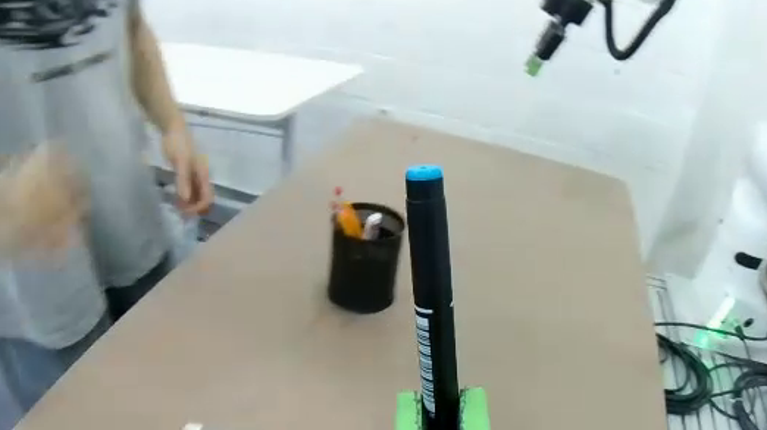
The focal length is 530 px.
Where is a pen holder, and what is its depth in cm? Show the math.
Location: (363, 267)
Endpoints: (331, 253), (397, 263)
Size in the image = √((397 − 331)² + (263 − 253)²) = 67 px
Actual size ≈ 7.1 cm
Depth = focal length × actual size ÷ size in the image = 530 × 7.1 ÷ 67 = 56.2 cm
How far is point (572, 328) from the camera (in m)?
0.63
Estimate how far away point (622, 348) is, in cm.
60.7
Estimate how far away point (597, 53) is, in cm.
176.7
